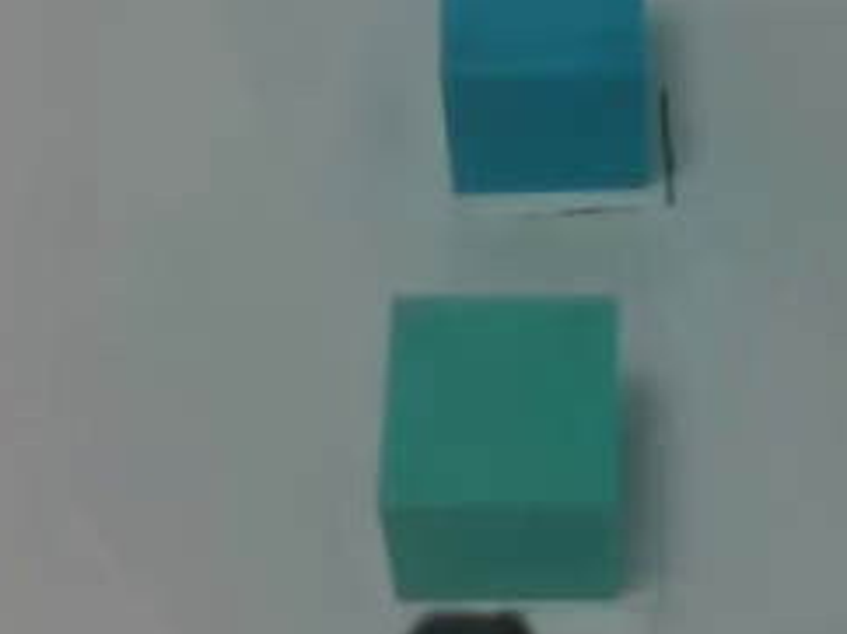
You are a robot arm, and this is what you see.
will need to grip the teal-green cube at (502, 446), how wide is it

4 centimetres

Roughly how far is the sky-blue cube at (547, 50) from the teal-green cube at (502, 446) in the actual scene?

9 centimetres

